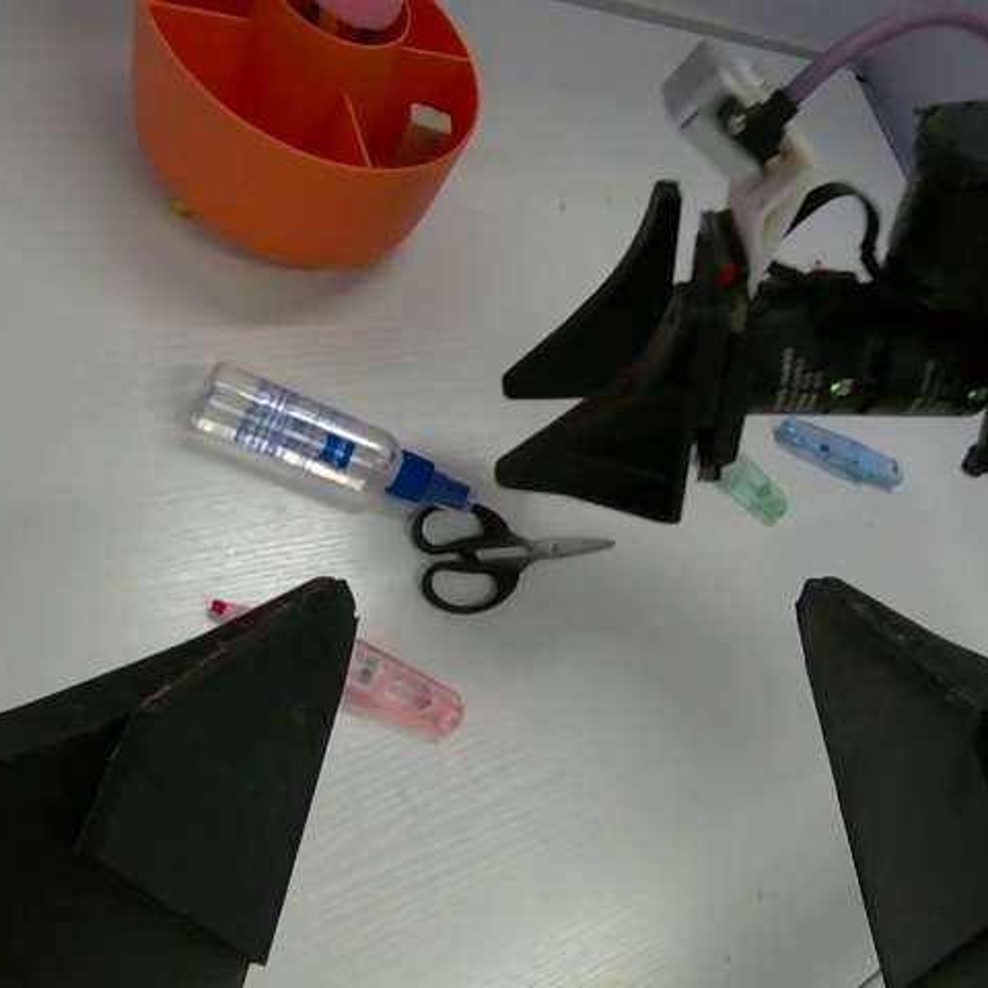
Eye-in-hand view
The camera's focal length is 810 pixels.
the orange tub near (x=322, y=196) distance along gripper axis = 246 mm
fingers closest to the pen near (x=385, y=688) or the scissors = the pen
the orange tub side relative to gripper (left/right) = left
